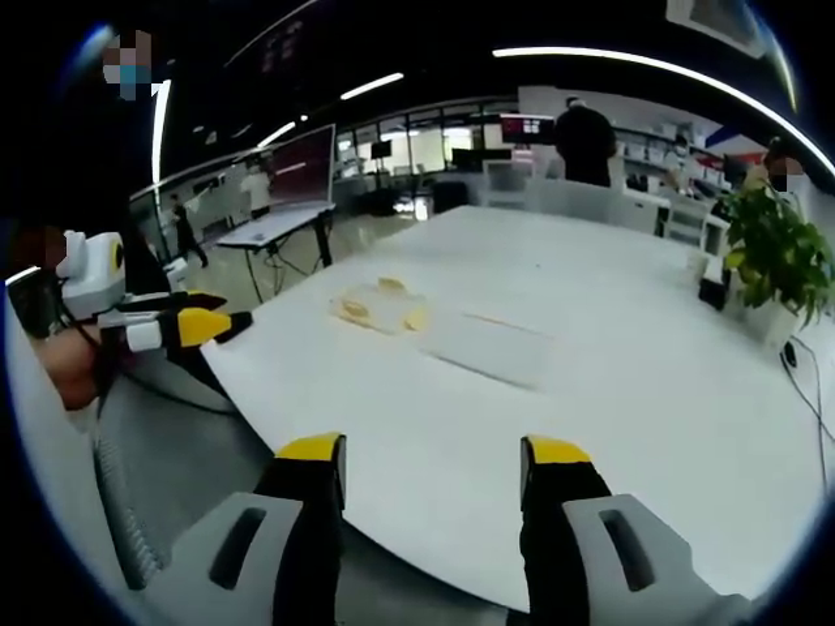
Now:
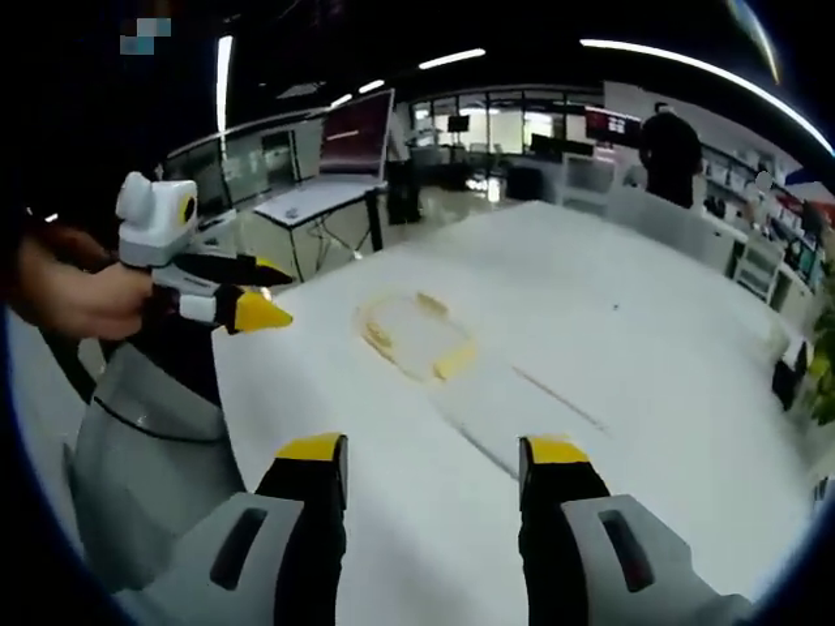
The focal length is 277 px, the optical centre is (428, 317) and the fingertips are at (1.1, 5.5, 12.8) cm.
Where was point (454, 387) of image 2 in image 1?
[427, 334]
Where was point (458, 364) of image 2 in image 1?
[425, 318]
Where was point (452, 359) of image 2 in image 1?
[418, 315]
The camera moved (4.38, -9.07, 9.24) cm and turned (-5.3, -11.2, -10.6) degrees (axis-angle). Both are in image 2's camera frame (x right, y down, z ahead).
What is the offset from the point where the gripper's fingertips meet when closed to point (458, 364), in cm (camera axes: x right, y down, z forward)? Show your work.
In image 1: (425, 318)
Lens distortion: small
Corrected for the turn = (425, 318) rotated by (5.3, 11.2, 10.6) degrees = (482, 297)
Parallax in y = 297 - 364 = -67 px
Pixels from centre = 297 - 317 = -20 px
Depth = (focal length * move down - pixels from centre * move ahead) / parallax = (277 * (-9.07) - (-20) * 9.24) / (-67) = (-2512.39 - (-184.8)) / (-67) = -2327.59 / (-67) = 34.7 cm
Right of the camera = (x - centre x) * depth / focal length = (458 - 428) * 34.7 / 277 = 3.8 cm
Down from the camera = (y - centre y) * depth / focal length = (364 - 317) * 34.7 / 277 = 5.9 cm
Offset = (right, down, depth) - fingertips = (3.8, 5.9, 34.7) - (1.1, 5.5, 12.8) = (2.7, 0.4, 21.9) cm
Would the fingertips close on that exact spot? no
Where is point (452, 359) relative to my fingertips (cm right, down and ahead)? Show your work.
In image 1: (418, 315)
Lens distortion: small
Corrected for the turn = (418, 315) rotated by (5.3, 11.2, 10.6) degrees = (475, 292)
Parallax in y = 292 - 359 = -67 px
Pixels from centre = 292 - 317 = -25 px
Depth = (focal length * move down - pixels from centre * move ahead) / parallax = (277 * (-9.07) - (-25) * 9.24) / (-67) = (-2512.39 - (-231)) / (-67) = -2281.39 / (-67) = 34.1 cm
Right of the camera = (x - centre x) * depth / focal length = (452 - 428) * 34.1 / 277 = 3.0 cm
Down from the camera = (y - centre y) * depth / focal length = (359 - 317) * 34.1 / 277 = 5.2 cm
Offset = (right, down, depth) - fingertips = (3.0, 5.2, 34.1) - (1.1, 5.5, 12.8) = (1.9, -0.3, 21.3) cm
Would the fingertips close on that exact spot? no
